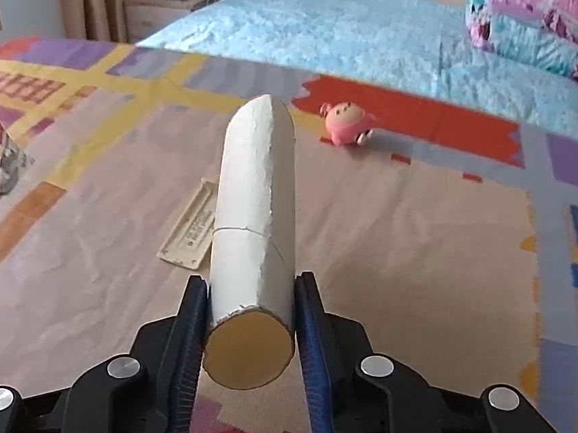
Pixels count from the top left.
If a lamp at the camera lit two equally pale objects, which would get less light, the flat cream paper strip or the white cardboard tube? the flat cream paper strip
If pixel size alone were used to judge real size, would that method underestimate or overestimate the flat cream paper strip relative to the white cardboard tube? underestimate
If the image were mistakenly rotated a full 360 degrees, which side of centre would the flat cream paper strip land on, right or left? left
